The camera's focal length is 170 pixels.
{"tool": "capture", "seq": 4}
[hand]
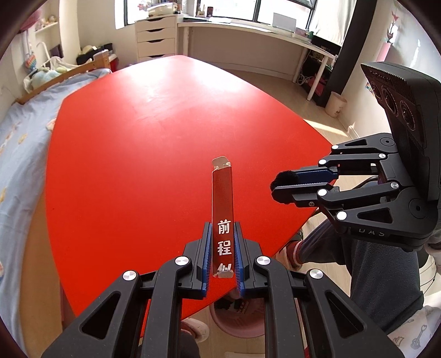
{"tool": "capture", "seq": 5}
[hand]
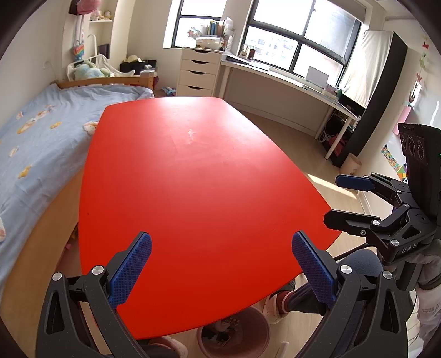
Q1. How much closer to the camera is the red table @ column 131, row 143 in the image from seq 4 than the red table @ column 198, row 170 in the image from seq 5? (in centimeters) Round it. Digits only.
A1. 11

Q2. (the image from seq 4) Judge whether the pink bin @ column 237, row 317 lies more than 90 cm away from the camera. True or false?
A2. False

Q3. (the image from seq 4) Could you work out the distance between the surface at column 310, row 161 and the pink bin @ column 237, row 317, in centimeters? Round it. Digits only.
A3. 54

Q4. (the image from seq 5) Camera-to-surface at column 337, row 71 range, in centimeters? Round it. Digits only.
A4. 150

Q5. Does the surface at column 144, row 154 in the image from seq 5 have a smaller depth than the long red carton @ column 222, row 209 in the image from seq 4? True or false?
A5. False

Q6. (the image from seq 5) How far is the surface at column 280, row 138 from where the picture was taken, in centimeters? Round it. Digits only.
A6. 167

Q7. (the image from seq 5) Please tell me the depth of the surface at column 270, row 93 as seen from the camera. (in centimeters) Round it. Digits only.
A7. 178

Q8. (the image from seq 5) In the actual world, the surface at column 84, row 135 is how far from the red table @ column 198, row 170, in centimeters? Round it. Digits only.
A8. 49

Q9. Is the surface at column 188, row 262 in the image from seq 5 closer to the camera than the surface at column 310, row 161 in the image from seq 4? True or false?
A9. True

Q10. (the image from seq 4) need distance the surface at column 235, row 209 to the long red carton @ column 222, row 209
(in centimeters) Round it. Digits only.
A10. 8

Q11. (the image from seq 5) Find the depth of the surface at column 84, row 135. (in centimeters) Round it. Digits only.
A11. 46

